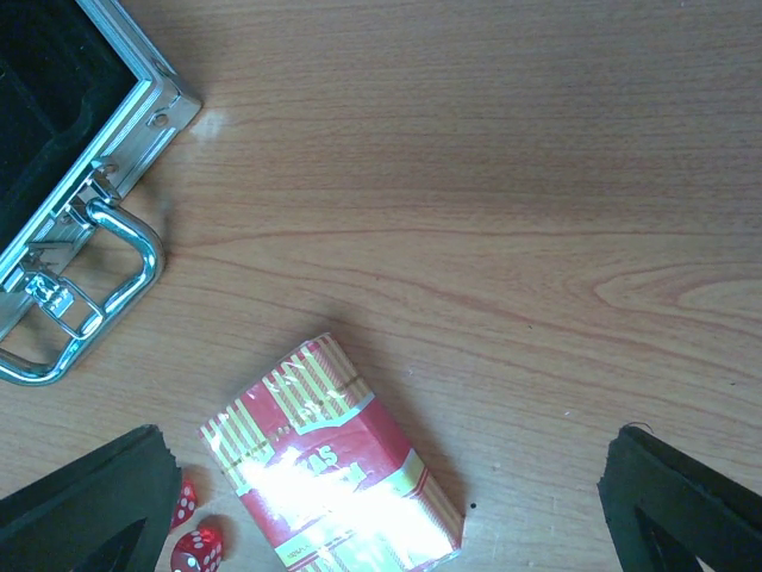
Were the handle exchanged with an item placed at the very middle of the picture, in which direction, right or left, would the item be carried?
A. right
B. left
B
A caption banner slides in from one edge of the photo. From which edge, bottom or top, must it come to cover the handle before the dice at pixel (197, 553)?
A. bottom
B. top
B
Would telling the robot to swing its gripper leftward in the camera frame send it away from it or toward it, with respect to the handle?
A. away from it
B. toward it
B
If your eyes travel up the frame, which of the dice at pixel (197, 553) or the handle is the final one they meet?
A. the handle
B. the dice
A
